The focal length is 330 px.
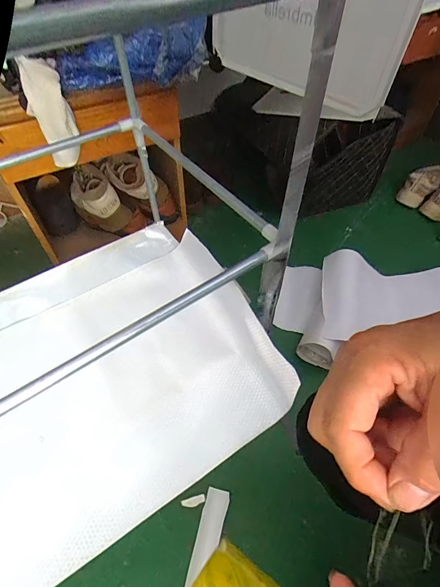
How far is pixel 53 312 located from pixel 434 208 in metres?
1.266

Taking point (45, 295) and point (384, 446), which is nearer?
point (384, 446)

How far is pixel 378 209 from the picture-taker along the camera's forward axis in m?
1.227

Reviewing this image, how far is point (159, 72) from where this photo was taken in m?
0.546

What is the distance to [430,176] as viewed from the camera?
1.185 metres

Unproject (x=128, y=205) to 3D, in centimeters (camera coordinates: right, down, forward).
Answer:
(-25.0, -24.1, 89.2)

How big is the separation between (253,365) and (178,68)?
542mm

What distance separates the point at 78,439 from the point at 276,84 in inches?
25.51

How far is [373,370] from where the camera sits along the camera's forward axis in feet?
0.560

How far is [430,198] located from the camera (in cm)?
116.2

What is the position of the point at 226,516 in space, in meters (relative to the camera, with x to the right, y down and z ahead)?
(0.013, 0.422, 0.617)

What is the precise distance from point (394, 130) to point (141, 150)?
89.7 centimetres

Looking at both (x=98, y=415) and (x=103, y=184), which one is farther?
(x=103, y=184)

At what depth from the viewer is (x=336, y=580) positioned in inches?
6.59

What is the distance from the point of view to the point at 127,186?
0.851 metres

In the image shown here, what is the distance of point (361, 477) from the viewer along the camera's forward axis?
16.1 cm

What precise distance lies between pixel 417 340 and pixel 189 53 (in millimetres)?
635

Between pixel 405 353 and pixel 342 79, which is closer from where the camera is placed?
pixel 405 353

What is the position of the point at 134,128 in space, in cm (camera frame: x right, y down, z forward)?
(-10.7, -20.7, 41.1)

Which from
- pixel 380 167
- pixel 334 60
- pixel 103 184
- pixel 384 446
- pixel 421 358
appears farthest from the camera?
pixel 380 167

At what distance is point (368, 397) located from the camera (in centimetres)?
16.9

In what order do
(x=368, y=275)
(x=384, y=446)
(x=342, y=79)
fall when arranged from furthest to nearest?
(x=368, y=275), (x=342, y=79), (x=384, y=446)

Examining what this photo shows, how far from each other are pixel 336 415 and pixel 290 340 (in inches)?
27.41
